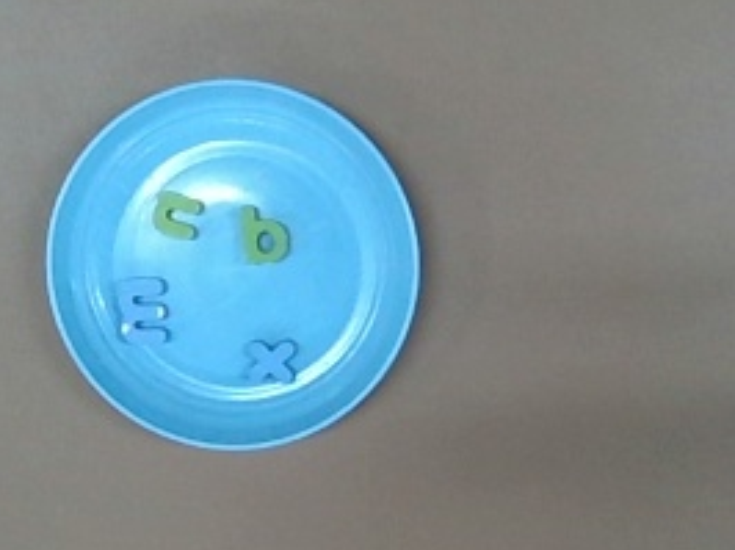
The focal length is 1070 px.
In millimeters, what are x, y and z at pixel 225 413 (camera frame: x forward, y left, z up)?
(596, 79, -77)

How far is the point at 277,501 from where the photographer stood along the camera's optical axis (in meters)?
0.613

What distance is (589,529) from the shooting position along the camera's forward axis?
619 millimetres

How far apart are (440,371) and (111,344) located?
184 millimetres

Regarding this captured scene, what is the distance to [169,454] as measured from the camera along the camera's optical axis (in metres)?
0.609

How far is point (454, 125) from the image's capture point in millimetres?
597

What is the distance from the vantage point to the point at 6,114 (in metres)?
0.590

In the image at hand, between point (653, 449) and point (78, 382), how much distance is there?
1.086ft

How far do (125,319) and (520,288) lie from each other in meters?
0.221

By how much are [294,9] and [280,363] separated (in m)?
0.195

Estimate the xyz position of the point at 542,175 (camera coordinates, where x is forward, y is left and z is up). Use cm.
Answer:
(60.0, -9.8, 5.5)

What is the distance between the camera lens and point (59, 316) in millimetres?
574

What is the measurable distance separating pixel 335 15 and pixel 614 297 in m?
0.221

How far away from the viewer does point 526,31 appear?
0.593m

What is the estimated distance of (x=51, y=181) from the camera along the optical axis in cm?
59.4

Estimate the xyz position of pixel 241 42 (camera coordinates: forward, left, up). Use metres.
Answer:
(0.590, 0.069, 0.127)

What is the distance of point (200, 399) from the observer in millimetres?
597

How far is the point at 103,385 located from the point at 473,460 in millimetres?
212
